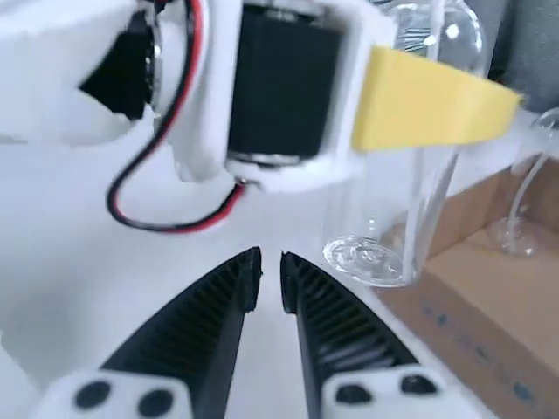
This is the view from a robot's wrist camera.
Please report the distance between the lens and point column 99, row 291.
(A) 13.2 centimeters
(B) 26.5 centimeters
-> B
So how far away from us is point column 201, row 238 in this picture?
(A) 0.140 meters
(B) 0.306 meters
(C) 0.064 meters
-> B
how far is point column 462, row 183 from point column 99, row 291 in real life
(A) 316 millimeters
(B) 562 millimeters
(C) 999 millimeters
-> A
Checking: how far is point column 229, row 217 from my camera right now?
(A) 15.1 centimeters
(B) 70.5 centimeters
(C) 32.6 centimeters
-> C
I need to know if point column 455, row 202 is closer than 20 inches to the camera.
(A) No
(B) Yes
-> B
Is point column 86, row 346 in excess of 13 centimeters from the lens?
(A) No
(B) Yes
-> B
